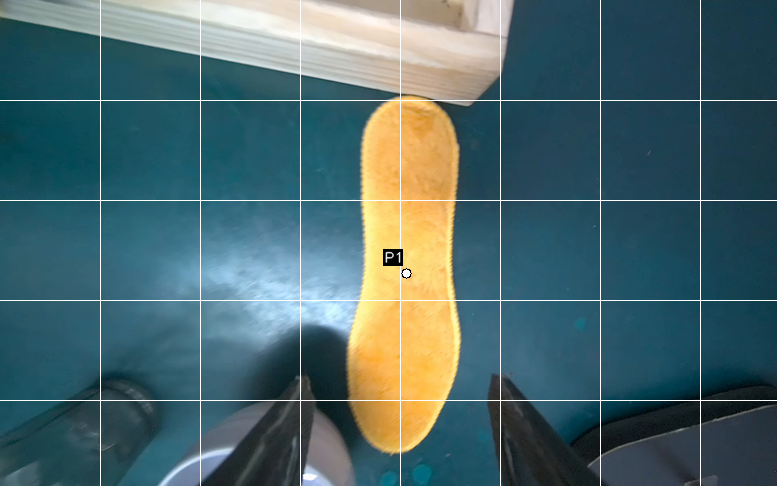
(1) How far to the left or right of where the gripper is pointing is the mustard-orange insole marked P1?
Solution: right: 0.4 centimeters
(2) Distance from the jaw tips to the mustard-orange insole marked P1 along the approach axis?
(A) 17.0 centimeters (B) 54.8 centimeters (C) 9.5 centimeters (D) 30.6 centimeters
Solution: (C) 9.5 centimeters
